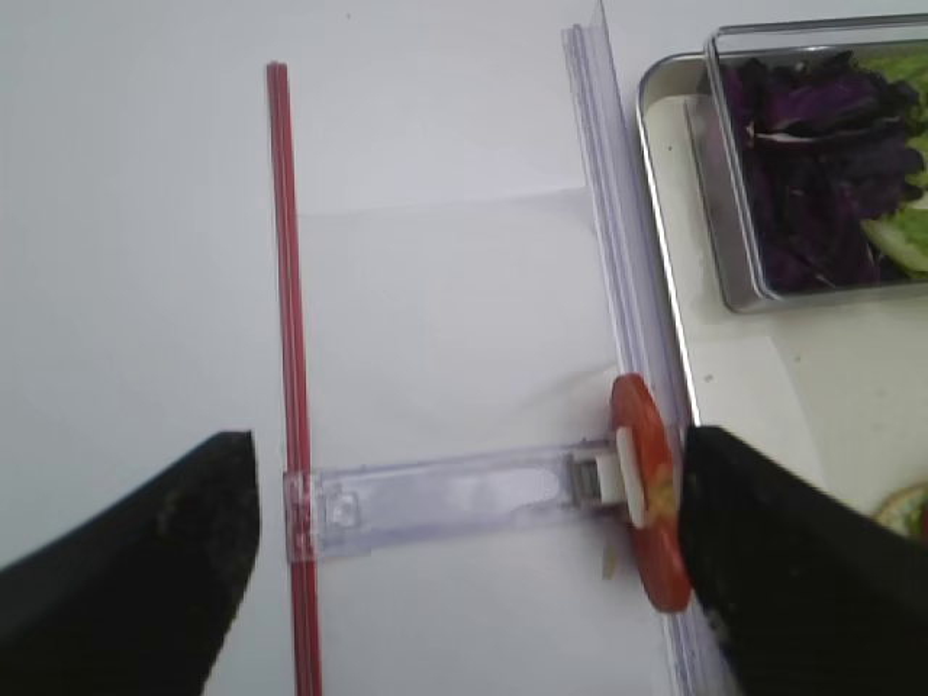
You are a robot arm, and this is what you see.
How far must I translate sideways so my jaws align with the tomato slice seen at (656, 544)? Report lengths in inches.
Taken left-right from the claw, the tomato slice seen at (656, 544) is located 3.0 inches right.
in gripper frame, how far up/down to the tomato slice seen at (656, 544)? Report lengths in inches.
For the arm to point straight at the tomato slice seen at (656, 544), its up/down shift in the tool frame is 4.7 inches down.
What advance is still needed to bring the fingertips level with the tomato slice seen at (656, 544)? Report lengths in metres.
The remaining forward travel before the fingers are even with the tomato slice seen at (656, 544) is 0.127 metres.
